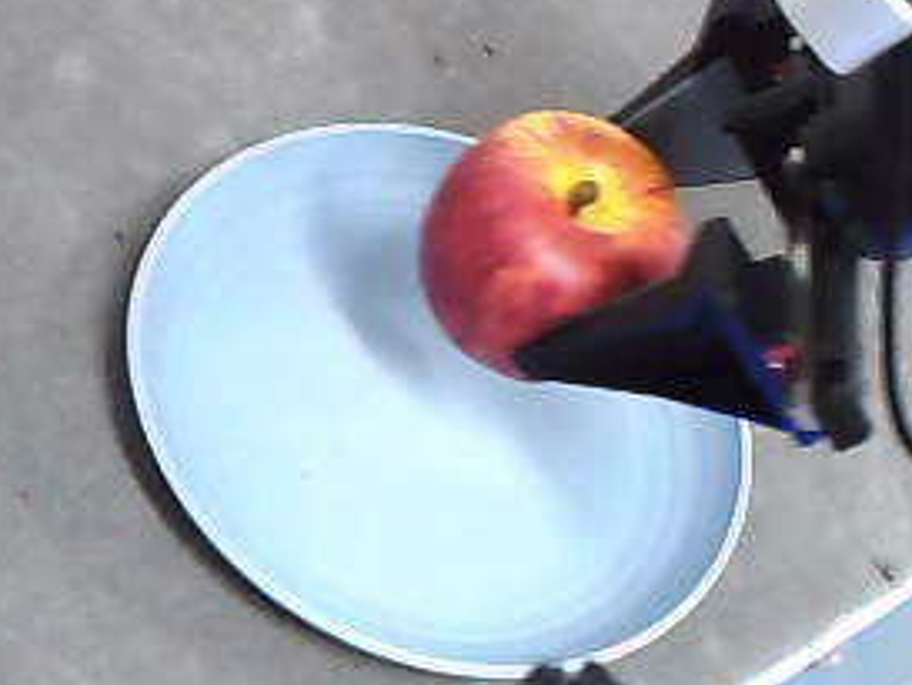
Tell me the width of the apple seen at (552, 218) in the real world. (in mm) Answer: Approx. 74 mm.
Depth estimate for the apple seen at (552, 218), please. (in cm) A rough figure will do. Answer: Approx. 40 cm.
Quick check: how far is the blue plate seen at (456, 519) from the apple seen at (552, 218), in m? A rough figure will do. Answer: Approx. 0.11 m.
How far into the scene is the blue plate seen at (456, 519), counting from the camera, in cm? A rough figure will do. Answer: Approx. 45 cm.
